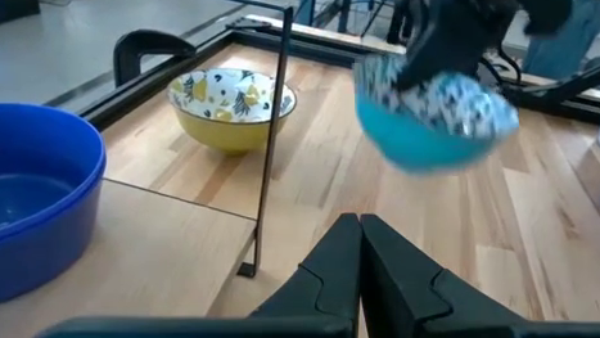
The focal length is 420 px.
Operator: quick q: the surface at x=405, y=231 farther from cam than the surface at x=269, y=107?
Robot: Nope
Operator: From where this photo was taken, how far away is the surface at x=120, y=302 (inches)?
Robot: 8.3 in
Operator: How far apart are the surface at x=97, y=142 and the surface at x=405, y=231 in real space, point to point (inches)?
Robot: 9.5 in
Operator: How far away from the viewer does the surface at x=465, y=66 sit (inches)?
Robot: 12.2 in
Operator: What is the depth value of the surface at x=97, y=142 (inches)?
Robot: 9.3 in
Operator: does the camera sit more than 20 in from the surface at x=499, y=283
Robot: Nope
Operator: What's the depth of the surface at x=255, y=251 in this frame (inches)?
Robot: 11.1 in
